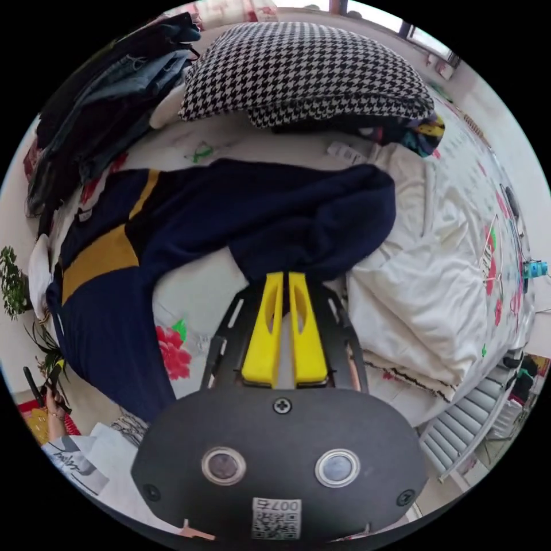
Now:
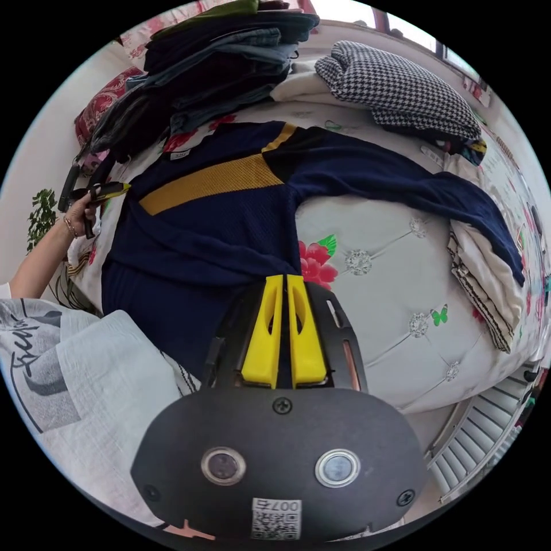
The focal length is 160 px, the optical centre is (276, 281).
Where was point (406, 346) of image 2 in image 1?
hidden
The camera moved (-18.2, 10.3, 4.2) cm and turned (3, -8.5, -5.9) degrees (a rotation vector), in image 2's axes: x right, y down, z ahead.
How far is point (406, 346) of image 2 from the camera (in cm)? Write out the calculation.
Match in image 1: hidden, so can't triangulate
Depth by eye ≈ 16.7 cm
